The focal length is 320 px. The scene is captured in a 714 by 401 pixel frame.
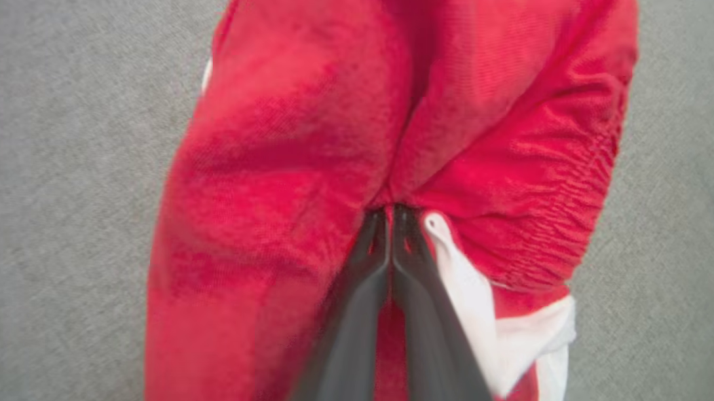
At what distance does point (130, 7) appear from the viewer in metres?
0.13

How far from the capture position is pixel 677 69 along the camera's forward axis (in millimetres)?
171

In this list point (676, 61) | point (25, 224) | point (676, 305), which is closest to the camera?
point (25, 224)

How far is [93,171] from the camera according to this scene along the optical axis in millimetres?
113

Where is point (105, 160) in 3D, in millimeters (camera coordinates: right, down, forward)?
(-87, -14, 114)

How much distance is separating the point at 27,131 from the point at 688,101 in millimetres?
315

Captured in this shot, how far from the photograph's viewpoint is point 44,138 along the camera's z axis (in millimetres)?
113

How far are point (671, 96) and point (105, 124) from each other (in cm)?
27.6

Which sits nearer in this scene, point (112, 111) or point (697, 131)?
point (112, 111)

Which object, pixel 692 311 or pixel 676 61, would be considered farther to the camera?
pixel 676 61

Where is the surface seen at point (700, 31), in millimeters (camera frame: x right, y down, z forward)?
(232, -115, 186)

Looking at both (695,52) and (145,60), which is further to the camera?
(695,52)

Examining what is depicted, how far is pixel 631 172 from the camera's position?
146mm

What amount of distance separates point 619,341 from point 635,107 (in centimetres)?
12.1

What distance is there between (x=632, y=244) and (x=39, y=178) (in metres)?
0.24

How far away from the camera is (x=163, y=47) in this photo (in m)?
0.13

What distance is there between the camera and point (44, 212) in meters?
0.11

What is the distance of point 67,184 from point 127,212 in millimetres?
23

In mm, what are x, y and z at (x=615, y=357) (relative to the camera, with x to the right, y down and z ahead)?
(109, 67, 124)

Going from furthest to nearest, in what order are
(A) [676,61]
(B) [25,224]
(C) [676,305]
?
(A) [676,61], (C) [676,305], (B) [25,224]

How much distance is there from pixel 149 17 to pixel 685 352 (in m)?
0.28

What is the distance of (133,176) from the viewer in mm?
114

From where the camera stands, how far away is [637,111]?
0.16 m
